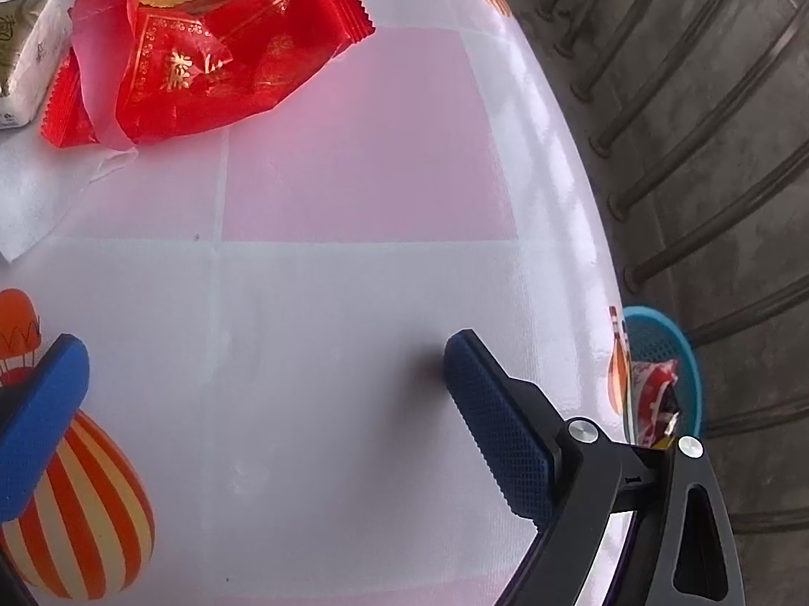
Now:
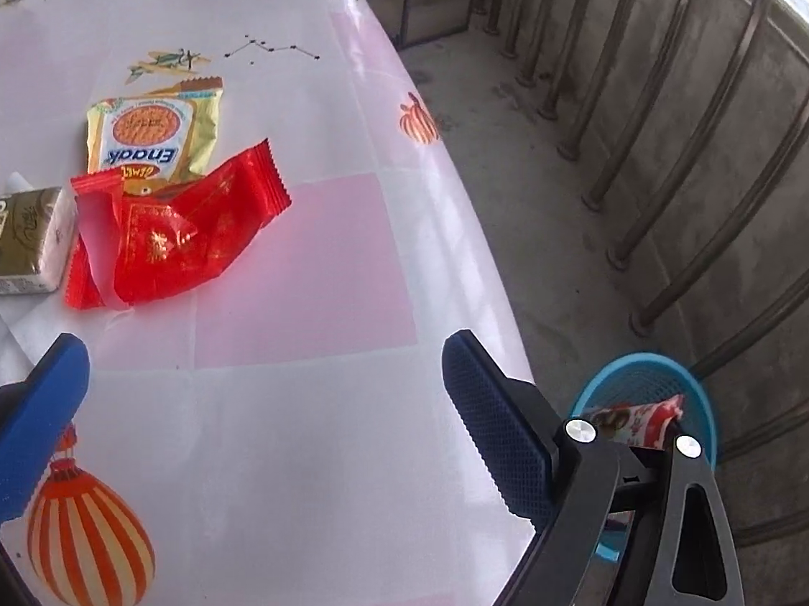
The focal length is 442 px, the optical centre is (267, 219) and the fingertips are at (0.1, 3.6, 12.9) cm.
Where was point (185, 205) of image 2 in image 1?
[221, 23]
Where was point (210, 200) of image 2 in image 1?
[258, 19]
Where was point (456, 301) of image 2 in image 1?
[544, 194]
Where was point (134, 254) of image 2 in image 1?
[145, 78]
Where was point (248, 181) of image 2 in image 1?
out of view
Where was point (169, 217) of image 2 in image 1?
[199, 36]
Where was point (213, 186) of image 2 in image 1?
[262, 2]
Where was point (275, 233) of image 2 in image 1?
[335, 79]
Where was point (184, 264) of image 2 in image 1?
[216, 93]
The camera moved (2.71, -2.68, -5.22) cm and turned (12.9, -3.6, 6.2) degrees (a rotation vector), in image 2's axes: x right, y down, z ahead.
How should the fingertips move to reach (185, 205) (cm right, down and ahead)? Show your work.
Same point in image 1: (221, 23)
Lens distortion: too large to triangulate
Depth ≈ 20.4 cm
Right of the camera = (x - centre x) * depth / focal length = (185 - 267) * 20.4 / 442 = -3.8 cm
Down from the camera = (y - centre y) * depth / focal length = (205 - 219) * 20.4 / 442 = -0.6 cm
Offset = (right, down, depth) - fingertips = (-3.8, -0.6, 20.4) - (0.1, 3.6, 12.9) = (-3.9, -4.2, 7.5) cm
Would the fingertips close on that exact spot? no
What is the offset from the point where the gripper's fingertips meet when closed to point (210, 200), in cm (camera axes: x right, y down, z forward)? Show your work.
Same point in image 1: (258, 19)
Lens distortion: too large to triangulate
Depth ≈ 20.3 cm
Right of the camera = (x - centre x) * depth / focal length = (210 - 267) * 20.3 / 442 = -2.6 cm
Down from the camera = (y - centre y) * depth / focal length = (200 - 219) * 20.3 / 442 = -0.9 cm
Offset = (right, down, depth) - fingertips = (-2.6, -0.9, 20.3) - (0.1, 3.6, 12.9) = (-2.7, -4.5, 7.4) cm
Would the fingertips close on that exact spot? no
